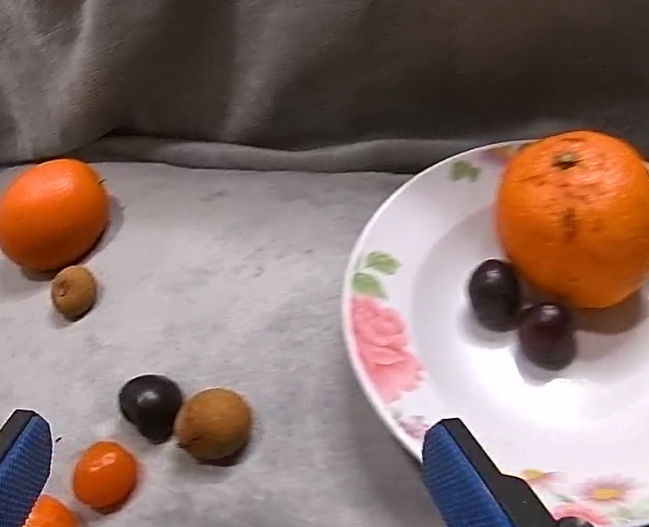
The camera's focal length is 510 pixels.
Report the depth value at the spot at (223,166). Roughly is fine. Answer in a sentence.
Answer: The z-distance from the camera to the spot at (223,166) is 33 cm.
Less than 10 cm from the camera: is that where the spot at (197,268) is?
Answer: no
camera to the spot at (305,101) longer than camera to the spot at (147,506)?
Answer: yes
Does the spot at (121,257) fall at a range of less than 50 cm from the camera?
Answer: yes
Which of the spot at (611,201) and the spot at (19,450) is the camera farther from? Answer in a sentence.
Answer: Of the spot at (611,201) and the spot at (19,450), the camera is farther from the spot at (611,201).
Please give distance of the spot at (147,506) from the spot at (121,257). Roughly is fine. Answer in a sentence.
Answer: A straight line from the spot at (147,506) to the spot at (121,257) would be 15 cm long.
